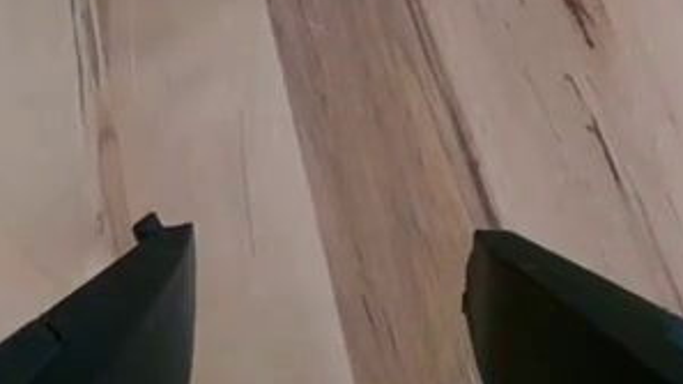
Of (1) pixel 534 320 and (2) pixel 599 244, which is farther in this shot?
(2) pixel 599 244

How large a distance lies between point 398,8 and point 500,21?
1.06 inches

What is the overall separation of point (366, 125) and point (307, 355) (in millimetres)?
58

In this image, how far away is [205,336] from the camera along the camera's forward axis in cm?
17.7

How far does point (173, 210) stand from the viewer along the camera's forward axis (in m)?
0.182

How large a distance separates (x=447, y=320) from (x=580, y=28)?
0.279 ft

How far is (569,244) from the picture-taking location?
0.624ft

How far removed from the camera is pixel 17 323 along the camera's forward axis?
17.3 centimetres

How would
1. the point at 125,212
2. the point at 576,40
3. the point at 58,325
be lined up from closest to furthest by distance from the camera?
the point at 58,325
the point at 125,212
the point at 576,40

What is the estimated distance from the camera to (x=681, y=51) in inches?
8.03

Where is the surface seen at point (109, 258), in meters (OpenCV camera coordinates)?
(-0.056, 0.016, 0.178)

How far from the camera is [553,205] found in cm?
19.2

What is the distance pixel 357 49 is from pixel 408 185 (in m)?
0.038

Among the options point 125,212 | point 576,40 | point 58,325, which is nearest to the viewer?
point 58,325

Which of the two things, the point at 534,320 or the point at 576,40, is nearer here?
the point at 534,320

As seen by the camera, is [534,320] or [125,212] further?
[125,212]

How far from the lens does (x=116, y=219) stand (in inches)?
7.08

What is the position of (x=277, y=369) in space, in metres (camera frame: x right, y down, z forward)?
(-0.015, 0.040, 0.177)

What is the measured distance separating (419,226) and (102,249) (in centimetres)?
7.7

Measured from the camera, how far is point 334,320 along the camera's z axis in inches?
7.12

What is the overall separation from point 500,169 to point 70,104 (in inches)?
4.31

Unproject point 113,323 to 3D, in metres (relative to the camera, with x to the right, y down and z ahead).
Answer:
(-0.023, 0.013, 0.074)

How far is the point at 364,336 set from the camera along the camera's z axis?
18.1 centimetres
